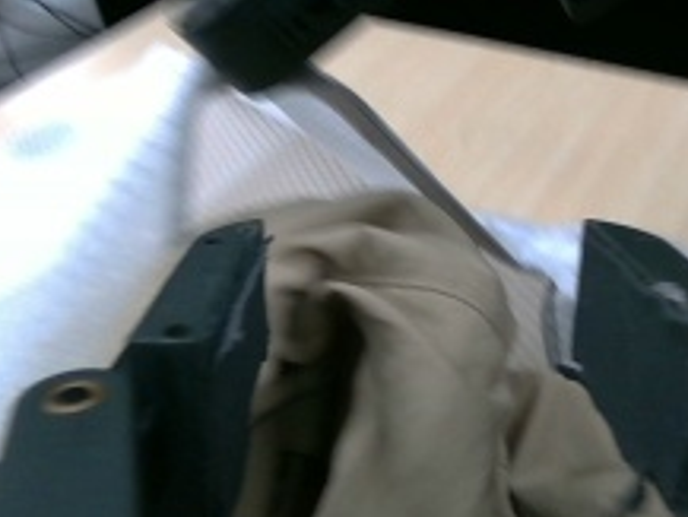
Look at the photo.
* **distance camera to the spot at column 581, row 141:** 419 mm.
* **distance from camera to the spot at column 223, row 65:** 142 mm.
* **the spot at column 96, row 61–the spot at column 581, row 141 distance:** 384 mm.
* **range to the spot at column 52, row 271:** 375 mm.
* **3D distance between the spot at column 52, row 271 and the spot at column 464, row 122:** 263 mm.
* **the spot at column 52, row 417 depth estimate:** 64 mm.
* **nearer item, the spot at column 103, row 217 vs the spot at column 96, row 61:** The spot at column 103, row 217.
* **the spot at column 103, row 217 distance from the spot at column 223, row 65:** 288 mm.
